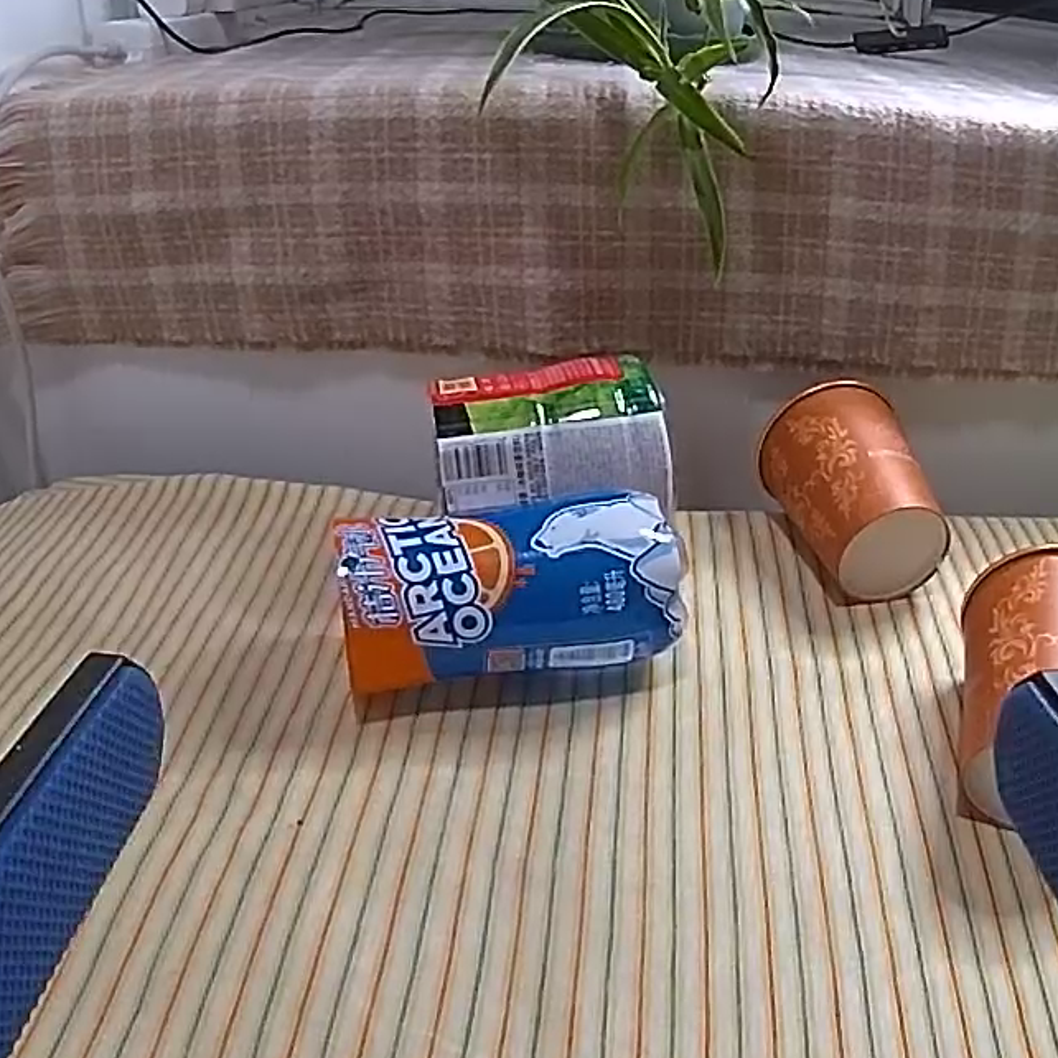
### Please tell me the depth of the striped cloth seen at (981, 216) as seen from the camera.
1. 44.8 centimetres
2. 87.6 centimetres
1

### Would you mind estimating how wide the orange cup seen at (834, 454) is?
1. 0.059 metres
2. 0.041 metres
1

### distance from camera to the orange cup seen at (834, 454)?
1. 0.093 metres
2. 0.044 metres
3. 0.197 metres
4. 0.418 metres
4

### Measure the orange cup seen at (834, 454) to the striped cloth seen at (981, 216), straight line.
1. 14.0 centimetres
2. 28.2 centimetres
1

